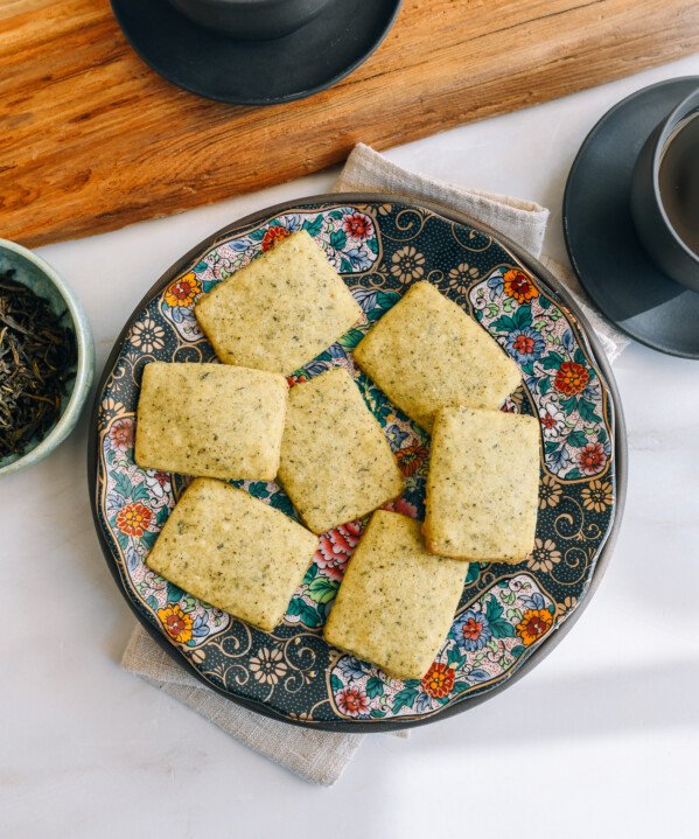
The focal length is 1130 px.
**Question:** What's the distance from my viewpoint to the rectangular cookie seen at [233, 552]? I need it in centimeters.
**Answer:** 51.5 cm from the camera.

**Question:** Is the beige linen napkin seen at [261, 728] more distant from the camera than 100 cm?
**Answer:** no

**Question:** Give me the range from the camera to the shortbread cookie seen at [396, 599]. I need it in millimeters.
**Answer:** The shortbread cookie seen at [396, 599] sits about 511 mm away.

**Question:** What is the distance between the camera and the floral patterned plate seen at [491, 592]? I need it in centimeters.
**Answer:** 52.2 cm from the camera.

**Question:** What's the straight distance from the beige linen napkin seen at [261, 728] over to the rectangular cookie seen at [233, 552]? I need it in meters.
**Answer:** That's roughly 0.099 m.

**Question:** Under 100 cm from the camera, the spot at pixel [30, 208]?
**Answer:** yes

